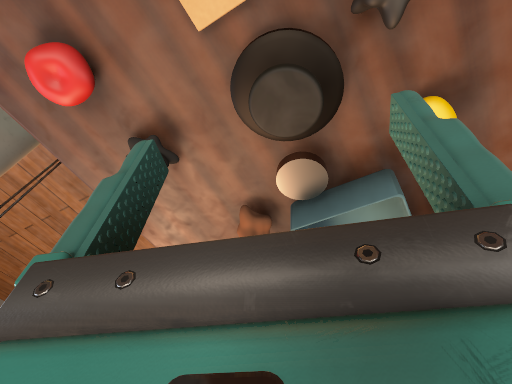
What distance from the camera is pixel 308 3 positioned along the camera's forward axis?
0.263 meters

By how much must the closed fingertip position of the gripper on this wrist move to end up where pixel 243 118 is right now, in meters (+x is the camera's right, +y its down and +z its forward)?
(-0.019, -0.049, 0.174)

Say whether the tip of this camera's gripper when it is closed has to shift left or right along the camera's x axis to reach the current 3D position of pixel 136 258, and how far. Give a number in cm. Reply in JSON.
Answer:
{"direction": "left", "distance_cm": 3.3}

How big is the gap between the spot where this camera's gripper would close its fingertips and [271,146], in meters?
0.206

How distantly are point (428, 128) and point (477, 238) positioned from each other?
0.063 meters

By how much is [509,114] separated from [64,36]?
43.8 cm

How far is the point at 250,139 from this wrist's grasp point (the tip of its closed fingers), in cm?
20.4

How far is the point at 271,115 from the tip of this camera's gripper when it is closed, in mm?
144

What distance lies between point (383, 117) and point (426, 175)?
237 millimetres

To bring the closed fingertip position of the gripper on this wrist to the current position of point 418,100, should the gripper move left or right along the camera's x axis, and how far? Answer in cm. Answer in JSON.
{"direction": "right", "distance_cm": 5.8}

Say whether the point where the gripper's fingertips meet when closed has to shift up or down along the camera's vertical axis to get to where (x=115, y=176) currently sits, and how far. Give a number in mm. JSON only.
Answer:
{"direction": "down", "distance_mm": 20}

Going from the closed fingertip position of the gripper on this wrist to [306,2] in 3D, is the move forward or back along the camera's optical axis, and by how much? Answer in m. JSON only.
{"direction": "forward", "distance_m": 0.113}

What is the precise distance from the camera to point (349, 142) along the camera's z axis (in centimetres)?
34.3

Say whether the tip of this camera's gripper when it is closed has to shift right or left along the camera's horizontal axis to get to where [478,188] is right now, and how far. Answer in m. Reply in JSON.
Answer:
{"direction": "right", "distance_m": 0.052}

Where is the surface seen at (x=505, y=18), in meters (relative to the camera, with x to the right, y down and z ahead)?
(0.206, -0.143, 0.258)

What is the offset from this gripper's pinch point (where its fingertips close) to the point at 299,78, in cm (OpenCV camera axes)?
(3.1, -6.9, 11.4)

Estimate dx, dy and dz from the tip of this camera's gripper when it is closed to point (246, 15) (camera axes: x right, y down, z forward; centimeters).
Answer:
(-1.4, -12.7, 12.3)

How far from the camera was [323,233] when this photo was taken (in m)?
0.065

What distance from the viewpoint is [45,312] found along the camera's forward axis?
0.066 metres

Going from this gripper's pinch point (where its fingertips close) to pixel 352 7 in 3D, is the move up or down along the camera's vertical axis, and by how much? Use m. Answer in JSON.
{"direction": "up", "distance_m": 0.124}
